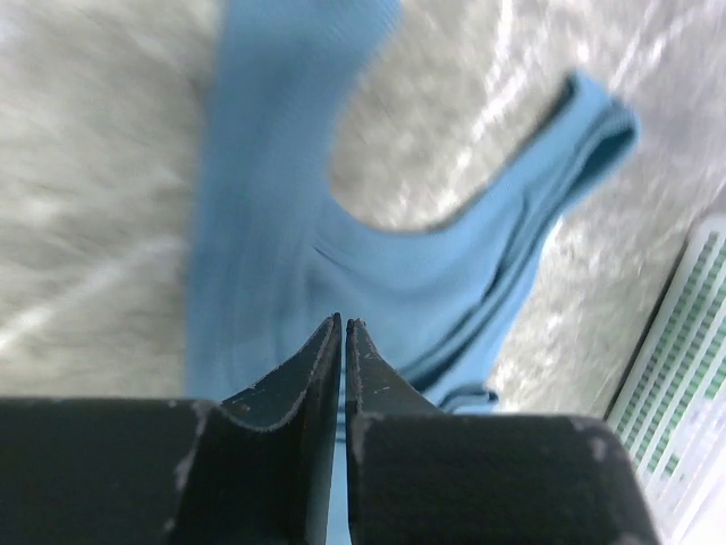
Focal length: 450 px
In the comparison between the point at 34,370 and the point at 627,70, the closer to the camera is the point at 34,370.
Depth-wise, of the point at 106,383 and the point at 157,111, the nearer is the point at 157,111.
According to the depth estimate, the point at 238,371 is 17.8 cm from the camera.
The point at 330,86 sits 15.0 cm from the camera.
